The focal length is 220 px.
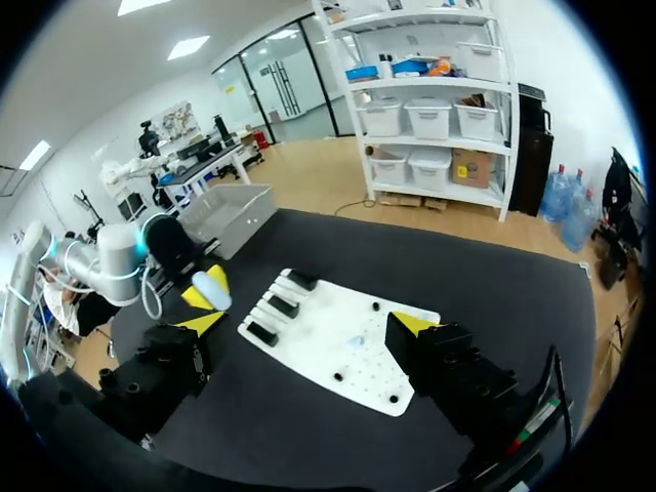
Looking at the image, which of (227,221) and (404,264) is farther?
(227,221)

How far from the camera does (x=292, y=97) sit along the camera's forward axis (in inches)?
132.37

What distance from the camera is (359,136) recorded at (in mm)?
1462

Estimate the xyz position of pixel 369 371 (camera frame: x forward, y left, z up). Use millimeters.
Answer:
(241, -71, -174)

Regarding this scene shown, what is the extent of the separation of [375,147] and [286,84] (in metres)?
2.899

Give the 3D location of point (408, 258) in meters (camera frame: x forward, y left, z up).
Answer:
(0.365, -0.168, -0.035)

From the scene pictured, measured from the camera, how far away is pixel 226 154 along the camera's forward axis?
174.7 centimetres

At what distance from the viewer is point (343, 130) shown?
133.67 inches

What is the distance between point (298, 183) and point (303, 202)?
0.448 meters

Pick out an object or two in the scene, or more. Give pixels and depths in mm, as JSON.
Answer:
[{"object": "board", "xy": [338, 343], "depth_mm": 285}]

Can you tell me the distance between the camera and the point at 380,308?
1.009 feet

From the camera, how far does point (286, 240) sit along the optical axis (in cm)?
50.9

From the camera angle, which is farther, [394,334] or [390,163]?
[390,163]

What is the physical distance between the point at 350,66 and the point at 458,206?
1.444 meters

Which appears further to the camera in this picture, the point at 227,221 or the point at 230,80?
the point at 230,80

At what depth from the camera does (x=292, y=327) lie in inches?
12.84

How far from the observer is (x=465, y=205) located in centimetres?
143.0

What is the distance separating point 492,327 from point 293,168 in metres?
2.937
